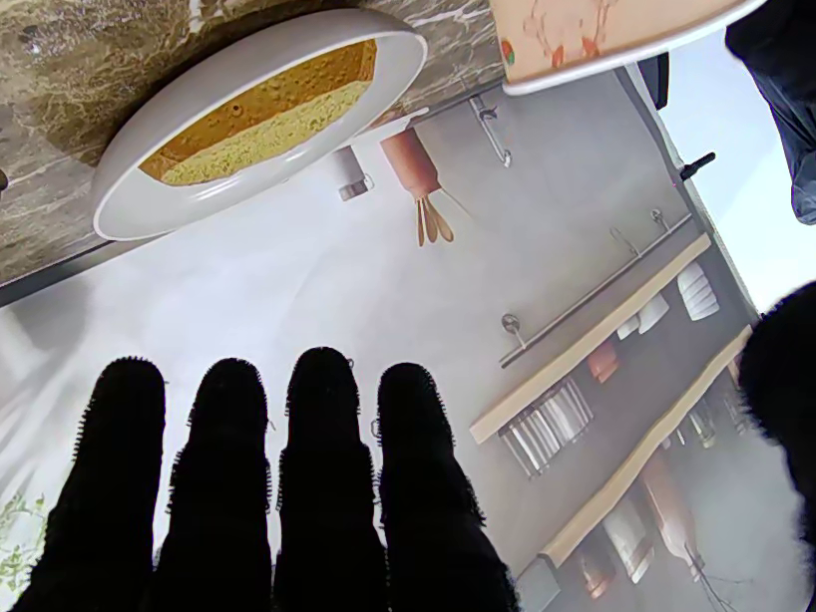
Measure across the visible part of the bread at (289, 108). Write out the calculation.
Real span ≈ 16.0 cm
Opposite edges: (153, 177), (374, 67)
Apparent span = √((374 - 153)² + (177 - 67)²) = 247 px
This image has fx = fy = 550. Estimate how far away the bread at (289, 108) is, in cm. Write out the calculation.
Distance = focal length × real span / apparent span = 550 × 16.0 / 247 = 35.6 cm
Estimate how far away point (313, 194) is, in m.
0.77
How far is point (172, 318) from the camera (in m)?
0.66
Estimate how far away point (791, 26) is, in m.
0.23
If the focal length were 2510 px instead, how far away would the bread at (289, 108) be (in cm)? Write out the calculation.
Distance = focal length × real span / apparent span = 2510 × 16.0 / 247 = 162.6 cm
